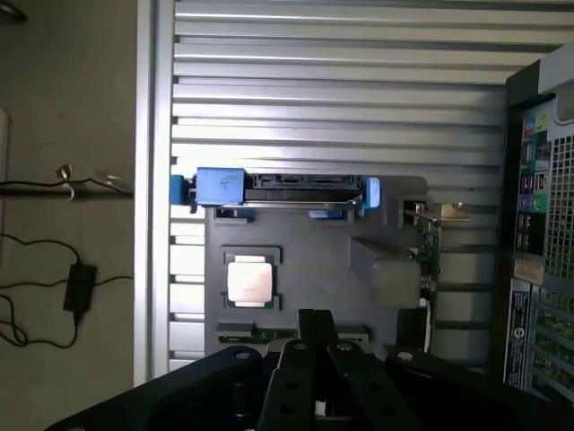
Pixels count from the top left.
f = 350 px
Prompt: The ram seen at <247, 334> — depth? Answer in a sentence.
Response: The z-distance from the camera to the ram seen at <247, 334> is 0.328 meters.

Prompt: Is distance camera to the gray holder seen at <314, 260> smaller than 0.2 meters? Yes or no?
Response: no

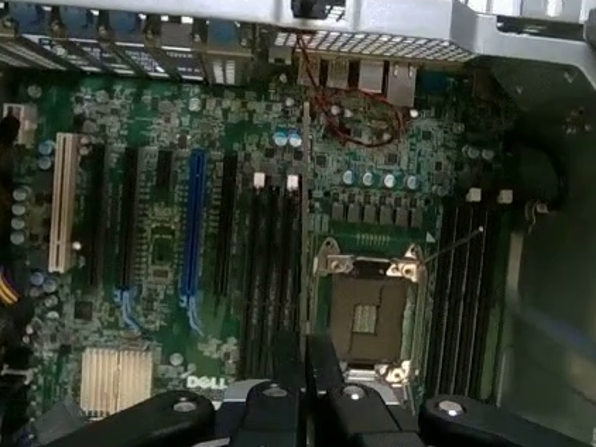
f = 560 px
Prompt: The silver CPU socket seen at <367, 306> — depth? Answer in a sentence.
Response: The z-distance from the camera to the silver CPU socket seen at <367, 306> is 0.371 meters.

Prompt: Is distance camera to the point at <154, 52> smaller than 0.5 meters? Yes or no?
Response: yes

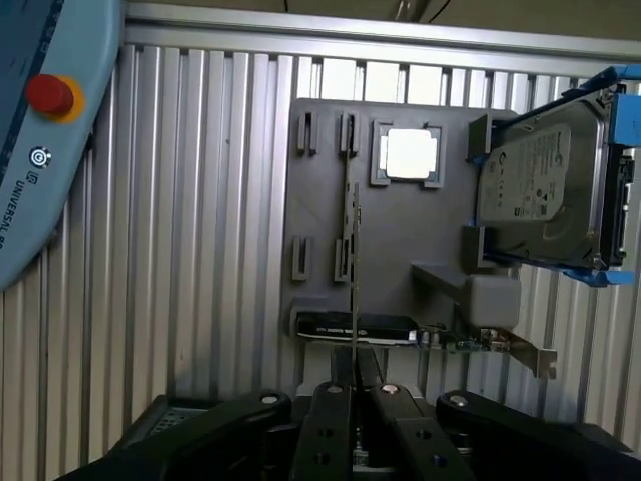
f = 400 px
Prompt: The point at <324, 461> — depth? Answer in a sentence.
Response: The z-distance from the camera to the point at <324, 461> is 0.077 meters.

Prompt: Is distance camera to the grey plastic holder tray seen at <401, 252> smaller than 0.85 meters? Yes or no?
Response: yes

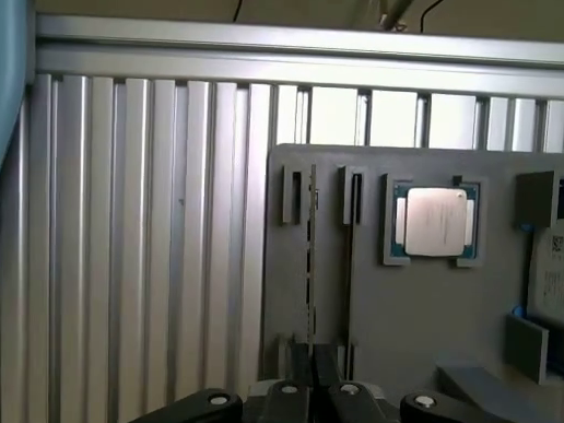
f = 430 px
Prompt: The grey fixture seen at <384, 314> — depth? Answer in a sentence.
Response: The z-distance from the camera to the grey fixture seen at <384, 314> is 0.280 meters.

Prompt: Is distance camera to the point at <78, 256> smaller than 0.57 meters? Yes or no?
Response: yes

